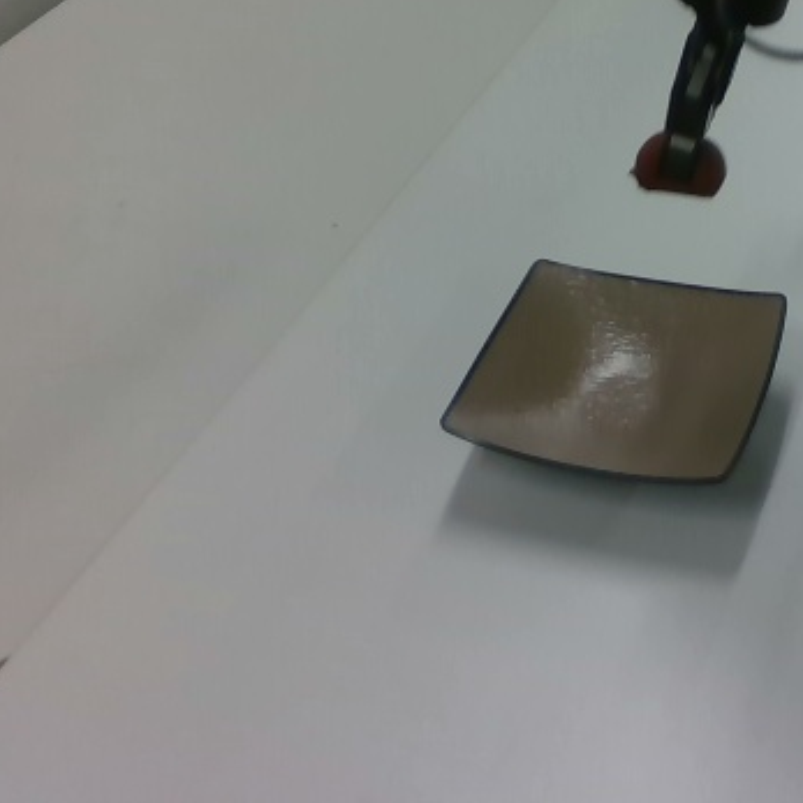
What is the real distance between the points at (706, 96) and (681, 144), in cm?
7.7
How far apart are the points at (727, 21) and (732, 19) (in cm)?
0.3
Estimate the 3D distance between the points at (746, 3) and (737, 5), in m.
0.006
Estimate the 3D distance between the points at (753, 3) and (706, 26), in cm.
3.2
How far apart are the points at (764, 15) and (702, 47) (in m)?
0.043
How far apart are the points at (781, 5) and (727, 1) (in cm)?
3.8
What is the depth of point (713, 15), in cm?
87.2
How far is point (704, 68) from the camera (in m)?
0.881
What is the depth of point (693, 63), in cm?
89.5
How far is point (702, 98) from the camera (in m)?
0.876
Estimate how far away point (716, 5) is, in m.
0.869
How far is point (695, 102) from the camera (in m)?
0.884
